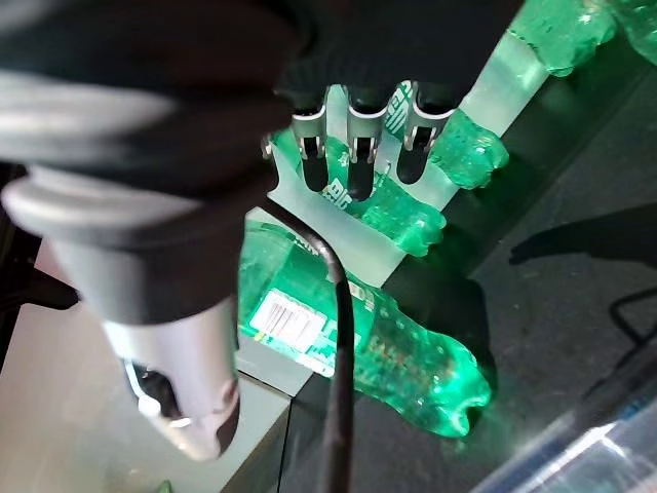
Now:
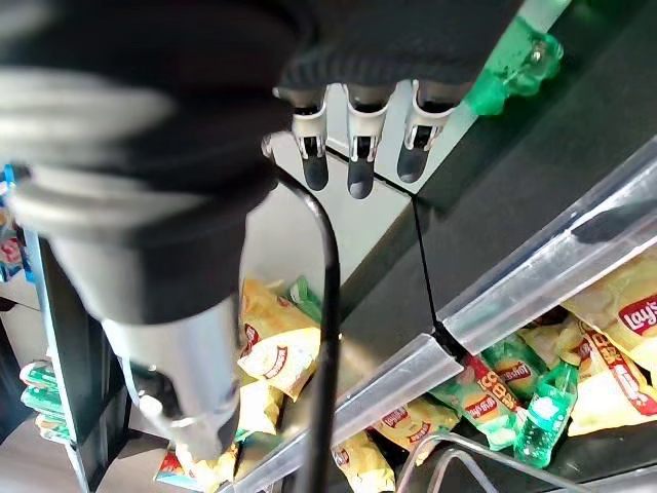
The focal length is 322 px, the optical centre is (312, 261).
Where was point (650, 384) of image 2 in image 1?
out of view
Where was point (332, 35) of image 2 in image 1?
on the gripper
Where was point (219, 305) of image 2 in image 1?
on the gripper
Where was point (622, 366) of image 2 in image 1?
out of view
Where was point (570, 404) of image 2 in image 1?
out of view
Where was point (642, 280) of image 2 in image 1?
out of view
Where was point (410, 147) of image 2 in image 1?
on the gripper
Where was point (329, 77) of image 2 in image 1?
on the gripper
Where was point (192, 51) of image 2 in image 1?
on the gripper
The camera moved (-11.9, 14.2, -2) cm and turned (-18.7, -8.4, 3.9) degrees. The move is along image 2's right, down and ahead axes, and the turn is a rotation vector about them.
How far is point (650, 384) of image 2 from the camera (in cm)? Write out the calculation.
In image 1: out of view, so can't triangulate
Estimated depth: about 41.0 cm
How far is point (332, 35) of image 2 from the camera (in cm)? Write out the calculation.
In image 1: it moves with the camera, so can't triangulate
Estimated depth: about 6.3 cm
